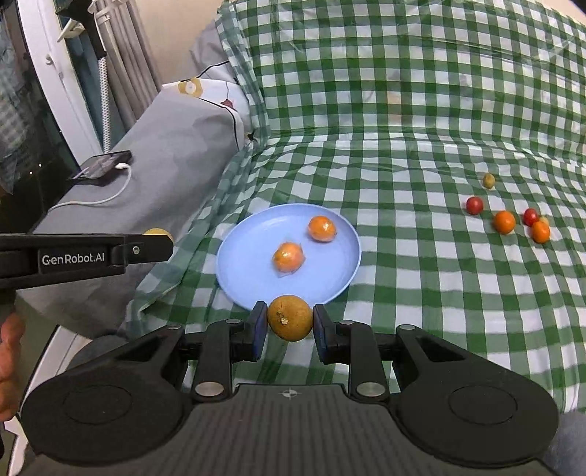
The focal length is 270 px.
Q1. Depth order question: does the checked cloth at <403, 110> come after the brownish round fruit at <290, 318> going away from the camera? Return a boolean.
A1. True

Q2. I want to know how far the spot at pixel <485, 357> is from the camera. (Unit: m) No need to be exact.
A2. 0.23 metres

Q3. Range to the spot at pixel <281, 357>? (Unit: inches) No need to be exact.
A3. 11 inches

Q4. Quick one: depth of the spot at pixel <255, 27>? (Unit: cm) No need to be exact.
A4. 52 centimetres

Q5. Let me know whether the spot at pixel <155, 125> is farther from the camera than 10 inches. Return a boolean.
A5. True

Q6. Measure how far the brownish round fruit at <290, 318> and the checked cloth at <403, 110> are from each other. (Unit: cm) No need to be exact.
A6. 61 centimetres

